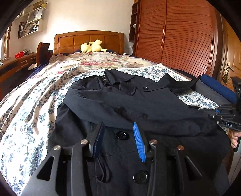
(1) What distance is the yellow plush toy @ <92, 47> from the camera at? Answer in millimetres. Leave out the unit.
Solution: 1396
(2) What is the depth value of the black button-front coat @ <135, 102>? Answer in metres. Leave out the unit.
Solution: 0.298
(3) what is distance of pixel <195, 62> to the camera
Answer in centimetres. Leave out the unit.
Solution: 63.3
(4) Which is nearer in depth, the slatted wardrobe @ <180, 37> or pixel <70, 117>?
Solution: pixel <70, 117>
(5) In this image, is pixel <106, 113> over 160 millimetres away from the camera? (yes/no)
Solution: Yes
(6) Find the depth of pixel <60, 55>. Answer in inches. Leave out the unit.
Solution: 45.9
